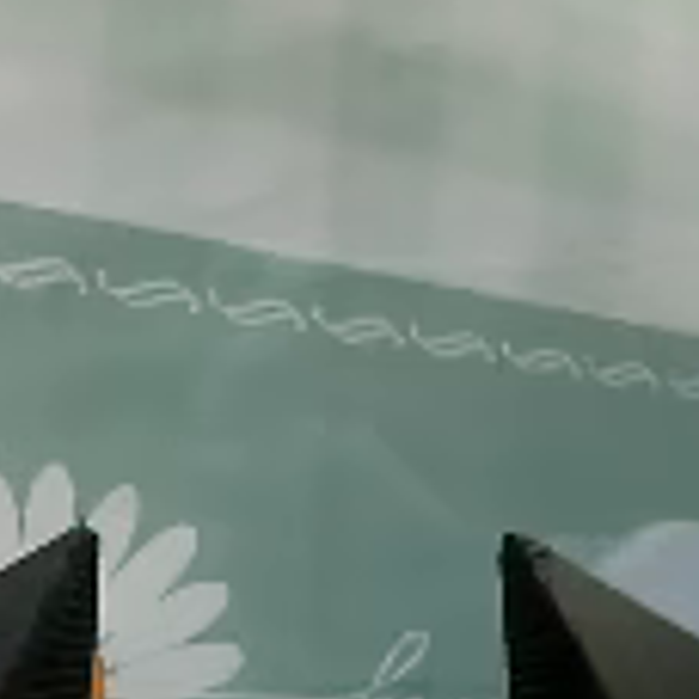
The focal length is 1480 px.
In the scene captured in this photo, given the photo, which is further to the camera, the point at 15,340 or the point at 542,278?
the point at 542,278

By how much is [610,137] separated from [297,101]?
12.2cm

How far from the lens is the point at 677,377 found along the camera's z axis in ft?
1.694

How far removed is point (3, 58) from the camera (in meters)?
0.407

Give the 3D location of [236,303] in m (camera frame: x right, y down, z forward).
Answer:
(-0.033, -0.014, 0.434)

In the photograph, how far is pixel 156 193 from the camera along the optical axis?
1.395ft

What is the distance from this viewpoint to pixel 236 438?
42.8cm

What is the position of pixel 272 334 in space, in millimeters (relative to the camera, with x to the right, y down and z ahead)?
(-23, -5, 439)

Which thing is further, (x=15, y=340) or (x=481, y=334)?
(x=481, y=334)

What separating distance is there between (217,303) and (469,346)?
8.9 centimetres

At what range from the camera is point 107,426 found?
1.341 feet

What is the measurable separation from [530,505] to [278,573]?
9.4 cm

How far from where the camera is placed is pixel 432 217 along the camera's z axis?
1.550 feet

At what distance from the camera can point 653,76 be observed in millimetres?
525

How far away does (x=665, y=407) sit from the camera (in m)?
0.512

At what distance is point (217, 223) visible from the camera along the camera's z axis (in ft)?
1.424

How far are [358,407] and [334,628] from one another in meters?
0.067

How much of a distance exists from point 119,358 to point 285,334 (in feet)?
0.175

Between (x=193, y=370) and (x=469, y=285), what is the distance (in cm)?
10.2

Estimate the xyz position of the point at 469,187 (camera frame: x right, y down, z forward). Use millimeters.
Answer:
(39, -53, 481)
